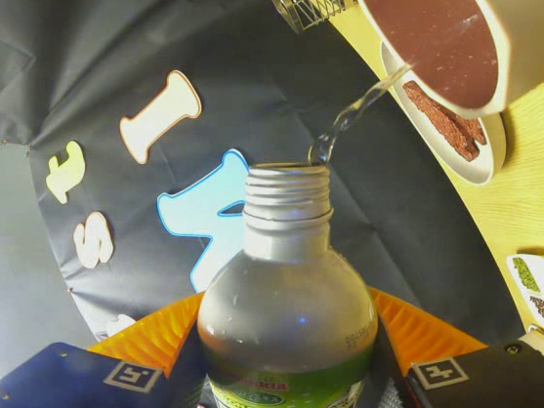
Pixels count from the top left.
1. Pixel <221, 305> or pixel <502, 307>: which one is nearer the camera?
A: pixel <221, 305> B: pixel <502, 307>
A
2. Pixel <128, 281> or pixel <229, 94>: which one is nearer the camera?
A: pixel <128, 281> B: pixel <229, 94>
B
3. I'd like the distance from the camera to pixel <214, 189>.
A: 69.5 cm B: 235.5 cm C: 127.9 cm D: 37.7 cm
A
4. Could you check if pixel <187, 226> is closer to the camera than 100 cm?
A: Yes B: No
A
